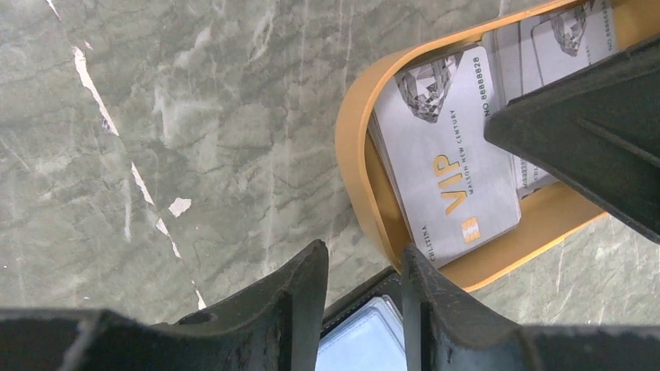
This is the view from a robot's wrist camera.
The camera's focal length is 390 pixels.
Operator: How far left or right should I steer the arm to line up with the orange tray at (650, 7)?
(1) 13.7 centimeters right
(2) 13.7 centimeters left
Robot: (1)
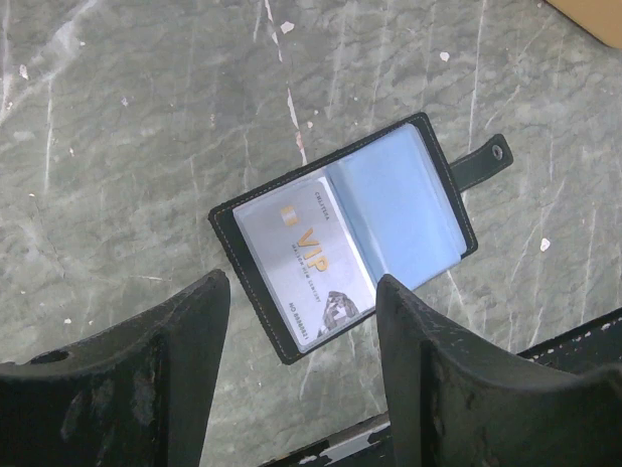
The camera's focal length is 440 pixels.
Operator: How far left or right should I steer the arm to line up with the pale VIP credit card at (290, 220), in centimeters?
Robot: 1.2 centimeters left.
